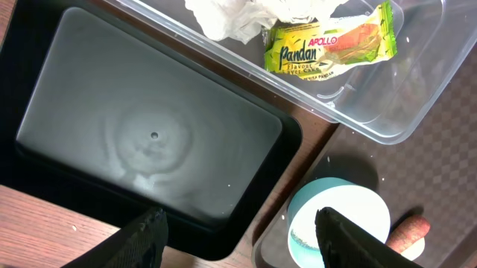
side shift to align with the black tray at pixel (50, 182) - left by 20.3 centimeters
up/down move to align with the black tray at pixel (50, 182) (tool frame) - down by 8.6 centimeters
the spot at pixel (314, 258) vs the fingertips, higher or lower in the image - lower
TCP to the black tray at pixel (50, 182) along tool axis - 13.6 centimeters
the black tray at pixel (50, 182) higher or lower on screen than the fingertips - higher
